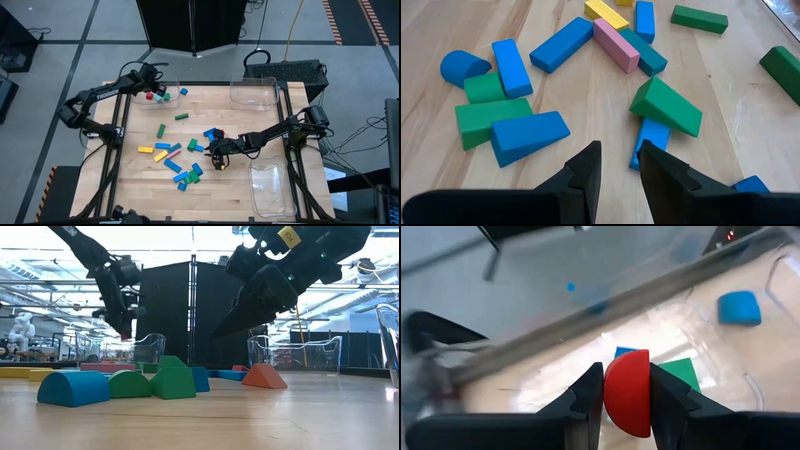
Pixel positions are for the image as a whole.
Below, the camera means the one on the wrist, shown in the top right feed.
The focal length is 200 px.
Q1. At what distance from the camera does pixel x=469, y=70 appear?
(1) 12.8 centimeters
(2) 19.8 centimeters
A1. 2

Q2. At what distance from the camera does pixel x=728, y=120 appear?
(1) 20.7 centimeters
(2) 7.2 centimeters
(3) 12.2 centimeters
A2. 1

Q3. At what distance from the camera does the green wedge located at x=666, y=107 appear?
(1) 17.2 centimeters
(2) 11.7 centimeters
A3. 1

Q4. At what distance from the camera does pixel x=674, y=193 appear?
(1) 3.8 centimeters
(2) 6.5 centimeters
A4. 2

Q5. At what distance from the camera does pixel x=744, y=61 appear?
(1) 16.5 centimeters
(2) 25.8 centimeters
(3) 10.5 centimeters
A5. 2

